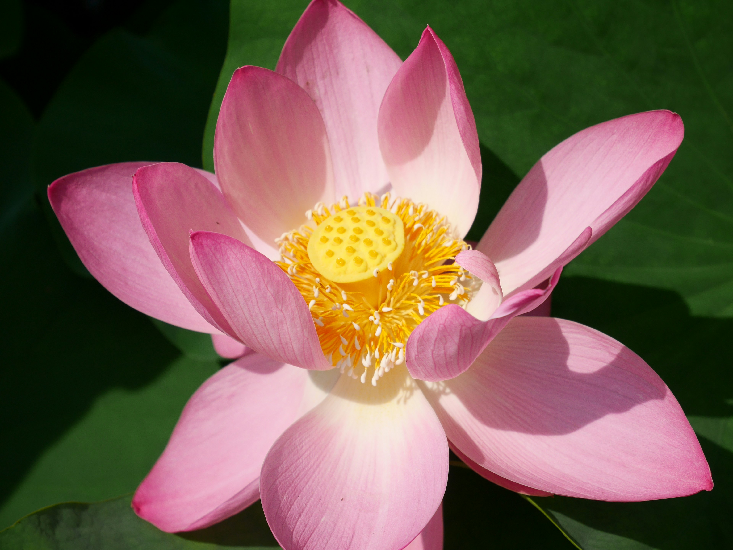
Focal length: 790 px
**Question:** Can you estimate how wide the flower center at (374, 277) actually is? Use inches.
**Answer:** 2.2 inches

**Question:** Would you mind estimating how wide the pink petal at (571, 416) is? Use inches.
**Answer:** 1.9 inches

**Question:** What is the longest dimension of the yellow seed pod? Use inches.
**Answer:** 1.3 inches

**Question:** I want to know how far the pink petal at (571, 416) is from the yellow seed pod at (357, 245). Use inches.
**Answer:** 3.4 inches

